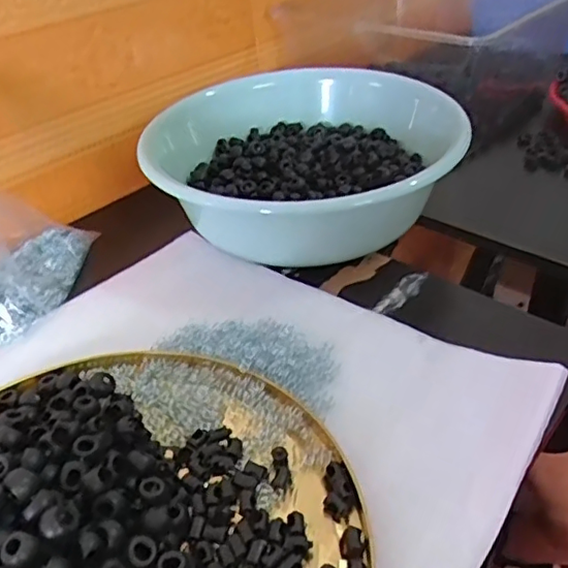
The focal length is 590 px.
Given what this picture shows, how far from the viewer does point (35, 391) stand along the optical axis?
40.9 centimetres

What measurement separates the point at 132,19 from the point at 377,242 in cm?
33.2

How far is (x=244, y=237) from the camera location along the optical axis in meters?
0.495

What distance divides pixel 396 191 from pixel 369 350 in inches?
4.79

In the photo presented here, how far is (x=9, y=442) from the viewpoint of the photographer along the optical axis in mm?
346

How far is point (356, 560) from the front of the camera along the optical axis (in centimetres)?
30.7

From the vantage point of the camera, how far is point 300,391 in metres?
0.401

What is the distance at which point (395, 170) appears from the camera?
56.7 cm

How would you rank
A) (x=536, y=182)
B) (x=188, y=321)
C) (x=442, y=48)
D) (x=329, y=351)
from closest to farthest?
(x=329, y=351) < (x=188, y=321) < (x=442, y=48) < (x=536, y=182)

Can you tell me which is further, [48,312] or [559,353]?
[48,312]

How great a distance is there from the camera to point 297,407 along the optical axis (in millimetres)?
384

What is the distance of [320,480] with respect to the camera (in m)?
0.353

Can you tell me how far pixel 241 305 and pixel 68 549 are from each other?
9.20 inches

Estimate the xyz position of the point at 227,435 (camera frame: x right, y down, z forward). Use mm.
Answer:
(-35, 95, 373)

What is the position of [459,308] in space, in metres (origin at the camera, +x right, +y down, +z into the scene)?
(0.143, 0.020, 0.486)

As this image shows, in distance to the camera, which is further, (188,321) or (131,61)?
(131,61)

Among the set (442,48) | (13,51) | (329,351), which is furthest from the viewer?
(442,48)

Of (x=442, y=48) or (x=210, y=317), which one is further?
(x=442, y=48)

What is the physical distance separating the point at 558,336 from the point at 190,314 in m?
0.281

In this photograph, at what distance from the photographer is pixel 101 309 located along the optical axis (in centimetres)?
49.4

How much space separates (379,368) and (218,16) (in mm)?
447

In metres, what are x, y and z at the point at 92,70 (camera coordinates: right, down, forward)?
(-0.192, -0.214, 0.595)

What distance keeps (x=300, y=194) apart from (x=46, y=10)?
28.3 cm
